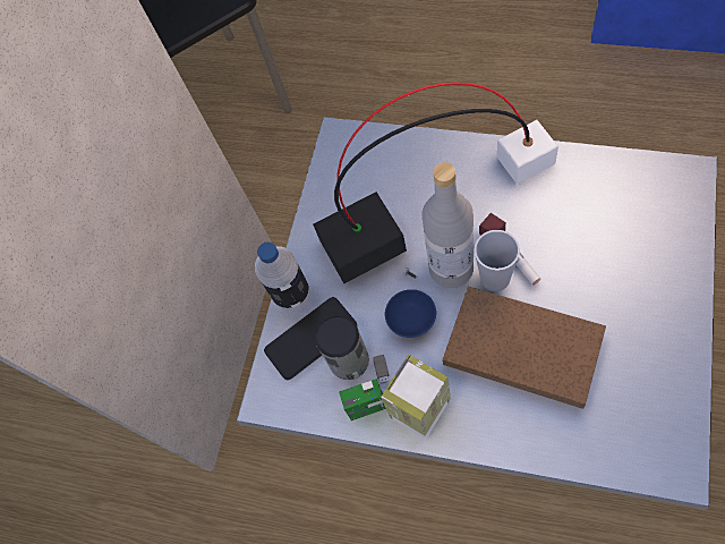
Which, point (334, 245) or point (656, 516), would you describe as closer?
point (334, 245)

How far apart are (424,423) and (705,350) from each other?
0.462 m

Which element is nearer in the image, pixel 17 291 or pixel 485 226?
pixel 17 291

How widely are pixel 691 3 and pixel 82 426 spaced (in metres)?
2.025

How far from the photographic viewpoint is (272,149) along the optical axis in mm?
2251

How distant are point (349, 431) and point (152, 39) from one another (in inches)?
29.98

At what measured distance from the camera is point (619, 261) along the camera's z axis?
1.210 m

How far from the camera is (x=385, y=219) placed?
1233 mm

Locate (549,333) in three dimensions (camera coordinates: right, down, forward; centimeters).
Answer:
(29.5, 9.7, 114.6)

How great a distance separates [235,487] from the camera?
1831 mm

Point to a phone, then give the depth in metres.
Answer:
(300,340), 1.222 metres

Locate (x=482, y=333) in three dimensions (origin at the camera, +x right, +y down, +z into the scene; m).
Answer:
(0.190, 0.098, 1.162)

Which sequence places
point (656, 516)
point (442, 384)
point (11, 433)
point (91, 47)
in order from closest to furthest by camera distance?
1. point (442, 384)
2. point (91, 47)
3. point (656, 516)
4. point (11, 433)

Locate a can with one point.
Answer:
[342,347]

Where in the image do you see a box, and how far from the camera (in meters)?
(525,347), 1.142 meters

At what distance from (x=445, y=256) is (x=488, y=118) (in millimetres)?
1175

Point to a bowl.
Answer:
(410, 313)

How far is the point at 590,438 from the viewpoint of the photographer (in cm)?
109.7

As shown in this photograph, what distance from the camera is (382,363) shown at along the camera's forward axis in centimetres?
118.4

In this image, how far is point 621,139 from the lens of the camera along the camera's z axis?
82.43 inches

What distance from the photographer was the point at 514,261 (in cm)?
112.0
